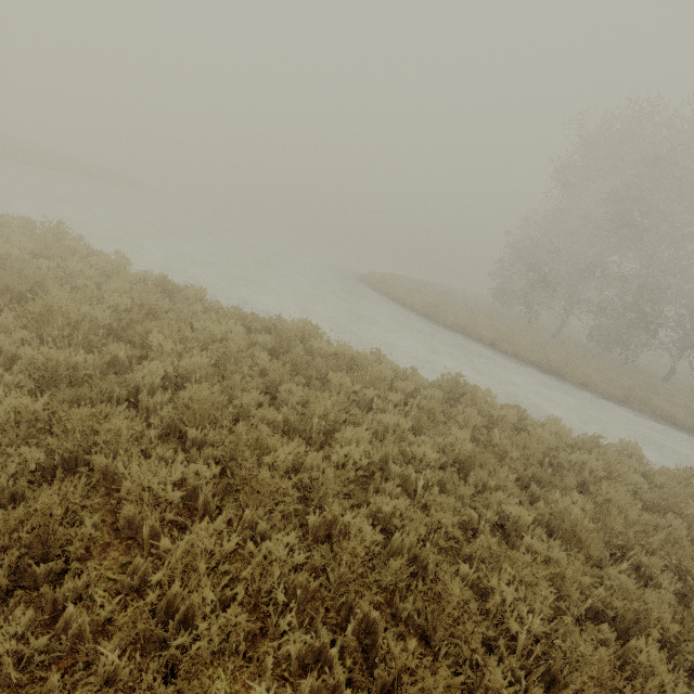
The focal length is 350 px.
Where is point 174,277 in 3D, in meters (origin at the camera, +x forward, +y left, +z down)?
(11.86, 5.91, -2.39)

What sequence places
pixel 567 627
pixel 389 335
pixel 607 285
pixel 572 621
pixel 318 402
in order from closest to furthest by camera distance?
1. pixel 567 627
2. pixel 572 621
3. pixel 318 402
4. pixel 389 335
5. pixel 607 285

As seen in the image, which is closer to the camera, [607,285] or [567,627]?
[567,627]

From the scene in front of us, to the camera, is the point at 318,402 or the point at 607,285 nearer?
the point at 318,402

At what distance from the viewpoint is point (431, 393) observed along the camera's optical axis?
776cm

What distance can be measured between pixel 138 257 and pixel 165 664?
44.3 feet

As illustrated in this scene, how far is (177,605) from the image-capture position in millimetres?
2629

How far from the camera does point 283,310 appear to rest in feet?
41.1

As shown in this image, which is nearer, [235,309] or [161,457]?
[161,457]

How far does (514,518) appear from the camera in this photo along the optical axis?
4898 millimetres

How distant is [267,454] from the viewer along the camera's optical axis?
4.44 m

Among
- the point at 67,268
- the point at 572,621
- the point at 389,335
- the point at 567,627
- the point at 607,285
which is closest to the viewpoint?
the point at 567,627

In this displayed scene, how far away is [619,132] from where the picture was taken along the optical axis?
24.6m

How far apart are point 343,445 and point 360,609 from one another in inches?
74.7

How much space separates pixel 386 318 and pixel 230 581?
566 inches

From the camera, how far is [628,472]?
273 inches

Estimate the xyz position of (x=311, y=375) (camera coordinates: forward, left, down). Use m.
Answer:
(7.32, 0.74, 0.61)

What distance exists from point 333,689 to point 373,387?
5.15 meters

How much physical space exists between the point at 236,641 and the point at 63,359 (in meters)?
3.90

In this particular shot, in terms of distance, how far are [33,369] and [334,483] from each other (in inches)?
171
